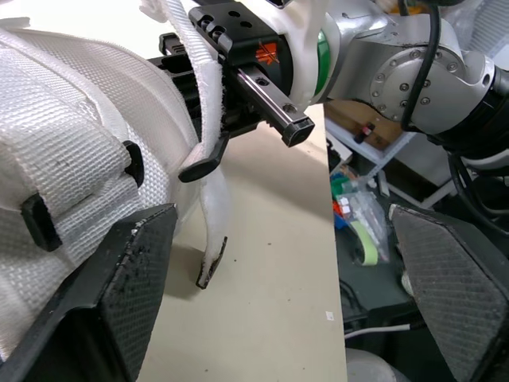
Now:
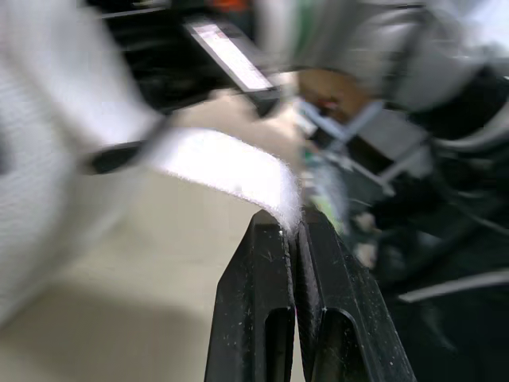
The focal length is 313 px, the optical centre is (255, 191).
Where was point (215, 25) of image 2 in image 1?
[249, 74]
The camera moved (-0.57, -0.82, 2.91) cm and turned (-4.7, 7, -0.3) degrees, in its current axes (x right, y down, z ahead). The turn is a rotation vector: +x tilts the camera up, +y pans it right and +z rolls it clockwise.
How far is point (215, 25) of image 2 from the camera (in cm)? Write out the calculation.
Same point in image 1: (249, 74)
Lens distortion: small
With the camera's turn undone = (249, 74) rotated by (4.7, -7, 0.3) degrees = (210, 42)
Shift in y = 42 - 25 = 17 px
Pixels from centre = 42 - 191 = -149 px
Depth = (focal length · move down - pixels from centre · move ahead) / shift = (313 · (-0.82) - (-149) · 2.91) / 17 = (-256.66 - (-433.59)) / 17 = 176.93 / 17 = 10.4 cm
